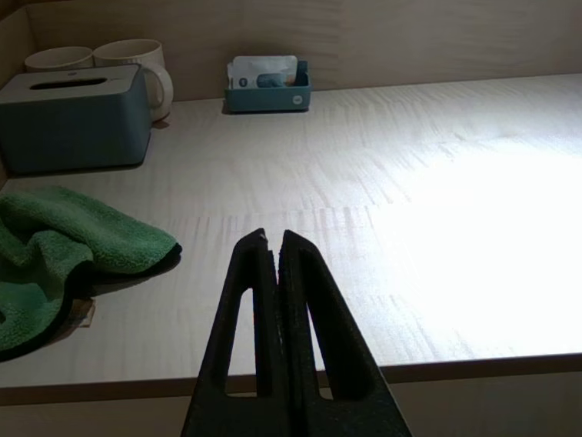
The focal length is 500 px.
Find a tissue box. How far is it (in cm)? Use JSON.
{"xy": [68, 116], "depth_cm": 53.7}
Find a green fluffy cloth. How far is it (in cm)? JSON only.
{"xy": [51, 239], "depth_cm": 38.5}
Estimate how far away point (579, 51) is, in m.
0.713
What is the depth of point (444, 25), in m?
0.687
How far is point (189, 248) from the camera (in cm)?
45.2
